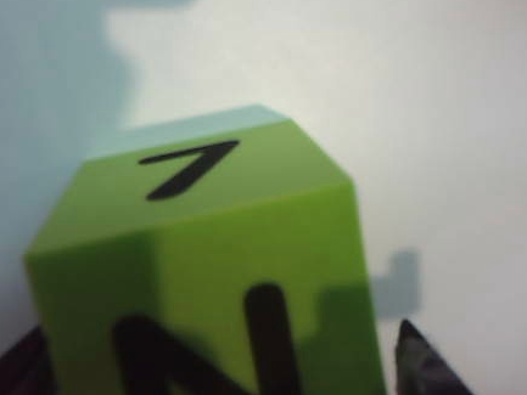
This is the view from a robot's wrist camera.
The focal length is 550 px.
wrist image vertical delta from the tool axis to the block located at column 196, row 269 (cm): up: 1.9
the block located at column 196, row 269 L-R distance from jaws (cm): left: 0.3
